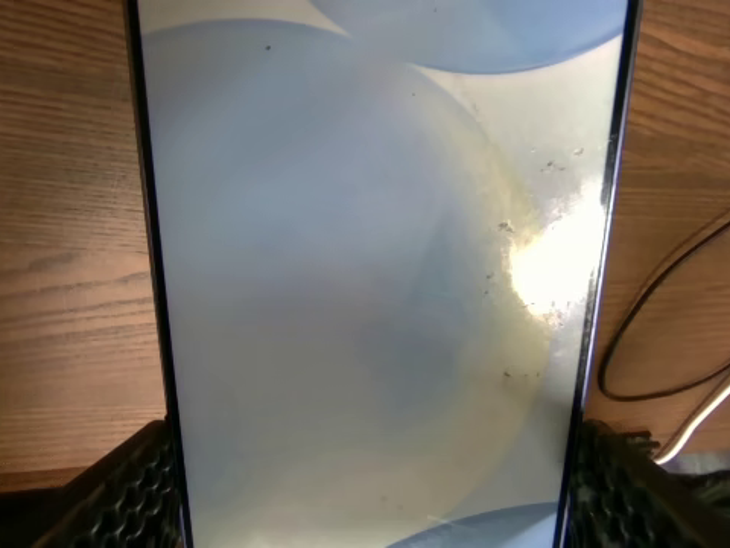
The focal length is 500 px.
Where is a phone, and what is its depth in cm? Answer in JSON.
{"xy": [379, 136], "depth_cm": 7.7}
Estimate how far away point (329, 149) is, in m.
0.077
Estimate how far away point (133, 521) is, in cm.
7.6
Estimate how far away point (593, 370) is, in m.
0.449
